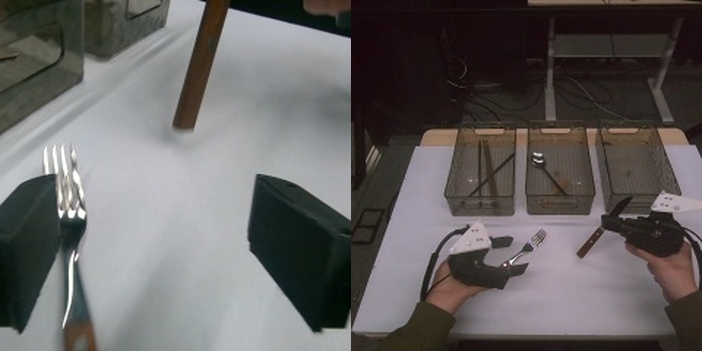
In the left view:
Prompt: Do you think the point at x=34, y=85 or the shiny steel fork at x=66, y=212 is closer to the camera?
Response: the shiny steel fork at x=66, y=212

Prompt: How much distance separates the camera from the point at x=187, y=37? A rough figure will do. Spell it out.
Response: three hundred ninety-seven millimetres

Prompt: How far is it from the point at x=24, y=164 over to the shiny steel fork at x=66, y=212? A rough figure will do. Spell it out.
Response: fifty-three millimetres

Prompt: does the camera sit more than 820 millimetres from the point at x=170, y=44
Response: no

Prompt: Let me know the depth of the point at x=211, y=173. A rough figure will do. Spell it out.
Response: two hundred thirty-two millimetres

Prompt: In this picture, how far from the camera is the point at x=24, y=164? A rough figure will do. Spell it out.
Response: two hundred millimetres

